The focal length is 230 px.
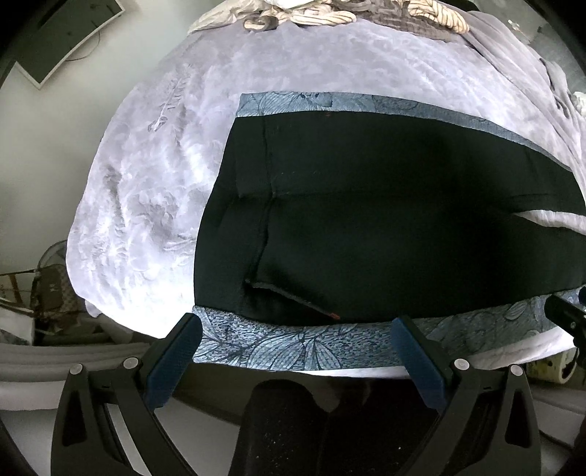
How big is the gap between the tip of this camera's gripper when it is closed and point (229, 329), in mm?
92

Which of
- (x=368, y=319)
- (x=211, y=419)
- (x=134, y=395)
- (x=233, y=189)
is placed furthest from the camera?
(x=211, y=419)

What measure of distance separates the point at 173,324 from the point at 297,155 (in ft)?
0.879

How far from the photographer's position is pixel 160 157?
32.4cm

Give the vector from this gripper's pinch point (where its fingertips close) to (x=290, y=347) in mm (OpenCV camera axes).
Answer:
(-3, 52, 51)

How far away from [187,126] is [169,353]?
0.398 m

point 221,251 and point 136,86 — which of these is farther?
point 136,86

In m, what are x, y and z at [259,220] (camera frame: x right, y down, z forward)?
(-0.037, -0.028, 0.233)

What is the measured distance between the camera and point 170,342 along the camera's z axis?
3.06 inches

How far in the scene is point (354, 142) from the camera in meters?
0.266

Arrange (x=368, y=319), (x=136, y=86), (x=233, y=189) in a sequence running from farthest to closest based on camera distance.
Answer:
1. (x=136, y=86)
2. (x=233, y=189)
3. (x=368, y=319)

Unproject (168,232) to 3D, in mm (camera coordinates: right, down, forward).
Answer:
(-170, -20, 269)

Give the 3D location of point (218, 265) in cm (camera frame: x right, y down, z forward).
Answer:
(-7.4, 1.7, 21.2)

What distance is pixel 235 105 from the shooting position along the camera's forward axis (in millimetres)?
323

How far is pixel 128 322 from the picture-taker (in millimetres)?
269

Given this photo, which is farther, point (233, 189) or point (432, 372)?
point (233, 189)

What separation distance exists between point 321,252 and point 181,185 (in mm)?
231

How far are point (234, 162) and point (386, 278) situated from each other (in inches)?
9.18

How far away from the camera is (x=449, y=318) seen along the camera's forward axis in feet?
0.558

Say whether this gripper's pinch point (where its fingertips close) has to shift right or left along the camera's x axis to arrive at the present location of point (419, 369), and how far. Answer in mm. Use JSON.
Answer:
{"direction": "right", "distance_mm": 51}

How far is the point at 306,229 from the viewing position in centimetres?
22.6

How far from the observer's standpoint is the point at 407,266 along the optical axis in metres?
0.197

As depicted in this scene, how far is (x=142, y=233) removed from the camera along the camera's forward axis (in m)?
0.278

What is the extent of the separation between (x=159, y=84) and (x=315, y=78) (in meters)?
0.425

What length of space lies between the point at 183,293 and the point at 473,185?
40.2cm

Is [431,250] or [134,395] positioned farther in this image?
[431,250]

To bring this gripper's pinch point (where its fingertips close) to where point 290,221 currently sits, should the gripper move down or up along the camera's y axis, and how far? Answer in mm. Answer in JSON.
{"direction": "up", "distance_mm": 62}
